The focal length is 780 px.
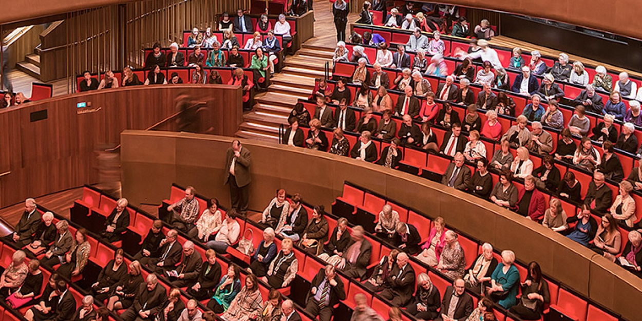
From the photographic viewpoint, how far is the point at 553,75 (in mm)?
9969

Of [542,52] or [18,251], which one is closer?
[18,251]

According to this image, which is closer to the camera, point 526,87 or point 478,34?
point 526,87

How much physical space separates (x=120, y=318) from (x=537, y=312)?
330 cm

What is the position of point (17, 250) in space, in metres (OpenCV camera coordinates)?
(-2.71, 0.80, 6.98)

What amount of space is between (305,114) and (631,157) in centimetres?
374

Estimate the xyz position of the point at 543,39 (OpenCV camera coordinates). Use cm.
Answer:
(356, -194, 1252)

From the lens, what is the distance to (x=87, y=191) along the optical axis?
8.43 m

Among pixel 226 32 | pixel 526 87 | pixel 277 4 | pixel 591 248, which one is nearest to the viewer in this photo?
pixel 591 248

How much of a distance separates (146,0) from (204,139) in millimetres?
3781

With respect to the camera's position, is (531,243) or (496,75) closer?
(531,243)

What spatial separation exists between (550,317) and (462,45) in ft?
21.1

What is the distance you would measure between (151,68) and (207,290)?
15.7ft

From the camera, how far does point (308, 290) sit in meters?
6.44

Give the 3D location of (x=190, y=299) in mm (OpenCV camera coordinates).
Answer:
(-1002, 1067, 6016)

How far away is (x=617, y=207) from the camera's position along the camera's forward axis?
6762mm

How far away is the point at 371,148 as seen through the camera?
27.4 feet

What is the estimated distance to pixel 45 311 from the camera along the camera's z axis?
646 centimetres

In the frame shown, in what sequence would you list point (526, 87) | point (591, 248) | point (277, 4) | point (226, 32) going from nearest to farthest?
point (591, 248) < point (526, 87) < point (226, 32) < point (277, 4)

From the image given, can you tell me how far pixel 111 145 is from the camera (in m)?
9.47

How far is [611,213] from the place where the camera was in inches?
267

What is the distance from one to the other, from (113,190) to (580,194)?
202 inches

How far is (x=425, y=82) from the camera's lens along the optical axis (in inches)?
389
